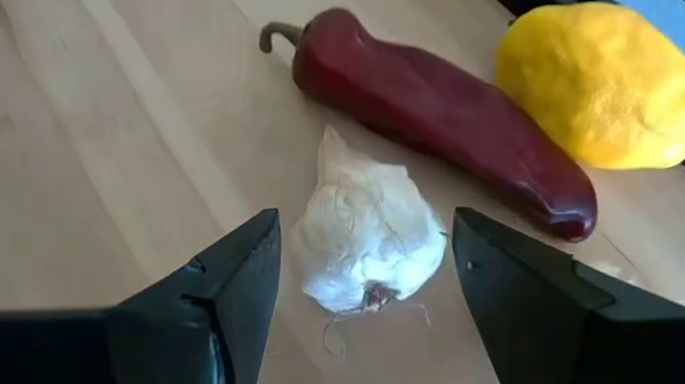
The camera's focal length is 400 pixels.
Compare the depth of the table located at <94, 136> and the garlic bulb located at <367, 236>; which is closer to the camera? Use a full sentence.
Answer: In the comparison between the table located at <94, 136> and the garlic bulb located at <367, 236>, the closer to the camera is the garlic bulb.
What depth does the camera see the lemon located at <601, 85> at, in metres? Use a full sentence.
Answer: In this image, the depth of the lemon located at <601, 85> is roughly 0.124 m.
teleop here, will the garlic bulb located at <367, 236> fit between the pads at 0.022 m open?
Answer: no
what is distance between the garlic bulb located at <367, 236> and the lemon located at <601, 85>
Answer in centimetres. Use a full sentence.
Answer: The distance separating the garlic bulb located at <367, 236> and the lemon located at <601, 85> is roughly 8.7 cm.
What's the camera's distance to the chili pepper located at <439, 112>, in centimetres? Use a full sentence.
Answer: The z-distance from the camera to the chili pepper located at <439, 112> is 13.4 cm.
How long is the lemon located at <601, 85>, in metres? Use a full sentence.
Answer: Measured along its longest side, the lemon located at <601, 85> is about 0.071 m.
